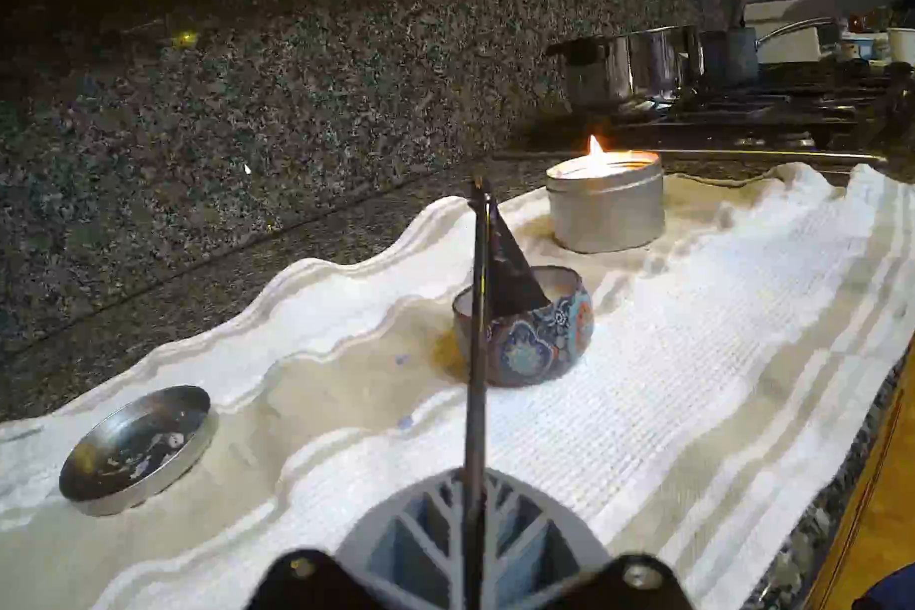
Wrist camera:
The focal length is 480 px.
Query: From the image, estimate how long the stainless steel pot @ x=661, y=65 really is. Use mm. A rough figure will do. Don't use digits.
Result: one hundred eighty-four millimetres
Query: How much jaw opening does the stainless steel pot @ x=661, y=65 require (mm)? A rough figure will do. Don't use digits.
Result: ninety millimetres
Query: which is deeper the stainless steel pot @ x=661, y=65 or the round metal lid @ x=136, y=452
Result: the stainless steel pot
